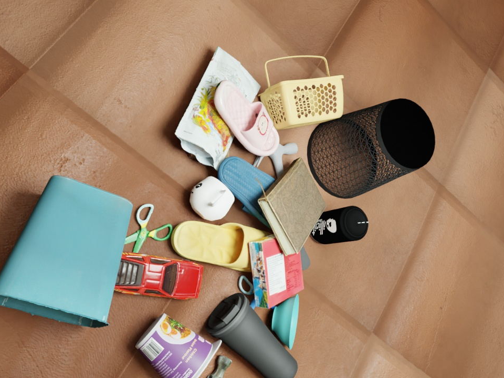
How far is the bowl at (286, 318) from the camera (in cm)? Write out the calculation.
Edge pixels: (296, 294), (289, 349)
True size ≈ 12.3 cm
Size in the image = sqrt((296 - 289)^2 + (349 - 294)^2) = 55 px
Focal length ≈ 480 px
Depth = focal length * true size / size in the image = 480 * 12.3 / 55 = 107.3 cm
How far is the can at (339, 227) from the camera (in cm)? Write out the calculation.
Edge pixels: (311, 231), (368, 223)
True size ≈ 13.7 cm
Size in the image = sqrt((368 - 311)^2 + (231 - 223)^2) = 58 px
Depth = focal length * true size / size in the image = 480 * 13.7 / 58 = 113.4 cm
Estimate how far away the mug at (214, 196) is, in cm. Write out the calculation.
Edge pixels: (194, 186), (225, 215)
True size ≈ 9.2 cm
Size in the image = sqrt((225 - 194)^2 + (215 - 186)^2) = 42 px
Depth = focal length * true size / size in the image = 480 * 9.2 / 42 = 105.1 cm
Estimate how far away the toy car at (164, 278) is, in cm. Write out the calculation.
Edge pixels: (118, 271), (201, 282)
True size ≈ 17.0 cm
Size in the image = sqrt((201 - 118)^2 + (282 - 271)^2) = 84 px
Depth = focal length * true size / size in the image = 480 * 17.0 / 84 = 97.1 cm
